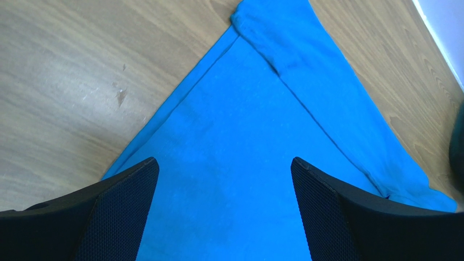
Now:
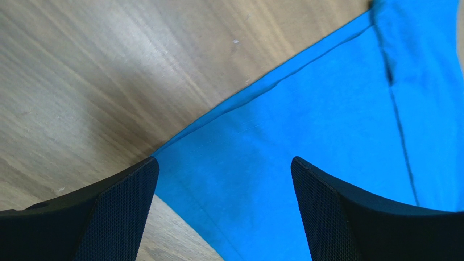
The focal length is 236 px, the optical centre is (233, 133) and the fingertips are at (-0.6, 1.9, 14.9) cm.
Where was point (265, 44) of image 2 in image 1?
[149, 83]
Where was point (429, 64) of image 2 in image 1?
[303, 50]
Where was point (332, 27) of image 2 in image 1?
[206, 49]
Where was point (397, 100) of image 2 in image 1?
[290, 85]
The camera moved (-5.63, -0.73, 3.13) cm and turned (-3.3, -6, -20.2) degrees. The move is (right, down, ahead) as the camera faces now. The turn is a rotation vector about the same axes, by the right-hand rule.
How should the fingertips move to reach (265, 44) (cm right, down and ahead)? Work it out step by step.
Same point in image 1: (149, 83)
Lens distortion: small
With the camera's turn undone = (149, 83) rotated by (3.3, 6, 20.2) degrees = (199, 49)
Shift in x = 199 − 265 = -66 px
Pixels from centre = 199 − 233 = -34 px
Depth = (focal length × move right − pixels from centre × move ahead) / shift = (236 × (-5.63) − (-34) × 3.13) / (-66) = (-1328.68 − (-106.42)) / (-66) = -1222.26 / (-66) = 18.5 cm
Right of the camera ≈ 2.6 cm
Down from the camera ≈ -7.1 cm
Offset = (right, down, depth) − fingertips = (2.6, -7.1, 18.5) − (-0.6, 1.9, 14.9) = (3.2, -9.0, 3.6) cm
Between the fingers? no
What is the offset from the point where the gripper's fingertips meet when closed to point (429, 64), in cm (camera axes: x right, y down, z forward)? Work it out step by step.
Same point in image 1: (303, 50)
Lens distortion: small
With the camera's turn undone = (303, 50) rotated by (3.3, 6, 20.2) degrees = (361, 67)
Shift in x = 361 − 429 = -68 px
Pixels from centre = 361 − 233 = 128 px
Depth = (focal length × move right − pixels from centre × move ahead) / shift = (236 × (-5.63) − 128 × 3.13) / (-68) = (-1328.68 − 400.64) / (-68) = -1729.32 / (-68) = 25.4 cm
Right of the camera ≈ 21.4 cm
Down from the camera ≈ -7.5 cm
Offset = (right, down, depth) − fingertips = (21.4, -7.5, 25.4) − (-0.6, 1.9, 14.9) = (22.0, -9.4, 10.5) cm
Between the fingers? no
